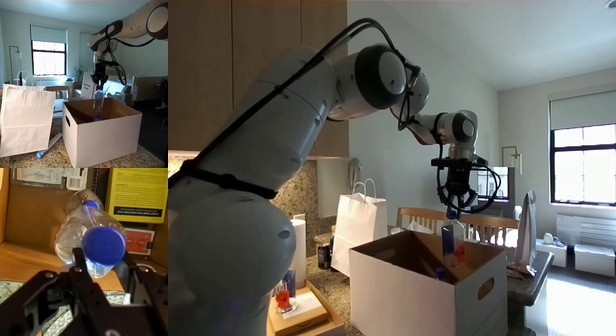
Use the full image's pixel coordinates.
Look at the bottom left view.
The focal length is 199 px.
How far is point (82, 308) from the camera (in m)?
0.089
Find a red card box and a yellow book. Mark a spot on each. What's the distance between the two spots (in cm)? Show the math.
Red card box: pixel (139, 241), depth ≈ 51.9 cm
Yellow book: pixel (138, 194), depth ≈ 47.3 cm
Difference across the image ≈ 11.5 cm
Depth difference = 51.9 − 47.3 = 4.6 cm
Straight-line distance = √(difference across the image² + depth difference²) = √(11.5² + 4.6²) = 12.4 cm
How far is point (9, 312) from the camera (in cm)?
9.0
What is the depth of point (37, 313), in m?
0.106
